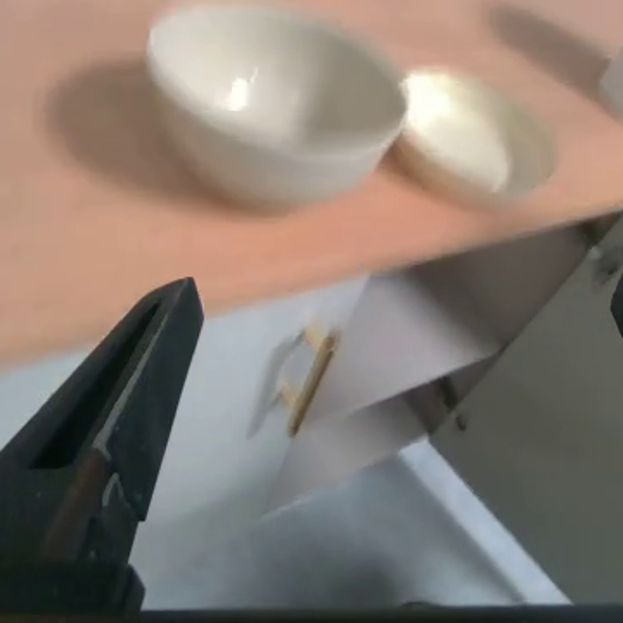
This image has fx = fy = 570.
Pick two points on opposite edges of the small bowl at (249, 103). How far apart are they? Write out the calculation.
True size ≈ 12.9 cm
Edge pixels: (160, 91), (400, 125)
Apparent size = √((400 - 160)² + (125 - 91)²) = 242 px
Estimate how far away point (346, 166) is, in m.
0.287
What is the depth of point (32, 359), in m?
0.227
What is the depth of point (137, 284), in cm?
26.3
